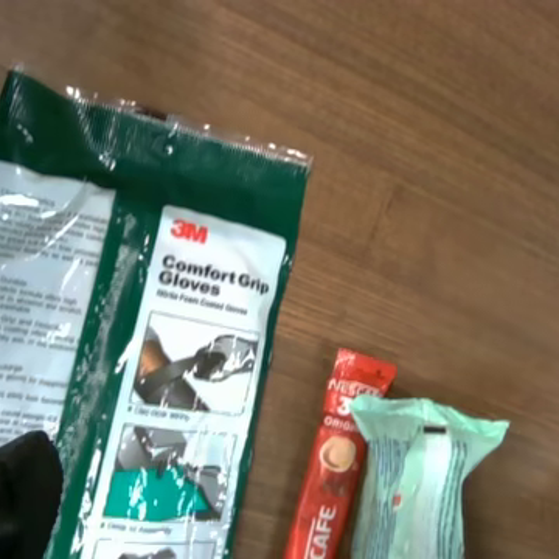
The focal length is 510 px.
Which side of the green packet at x=124, y=247 do I nudge, right or left, so it ends up closer to the middle of the image? left
Which way would a fan aimed from the green packet at x=124, y=247 at the red coffee stick at x=362, y=373 push the air, left or right as seen by the camera? right
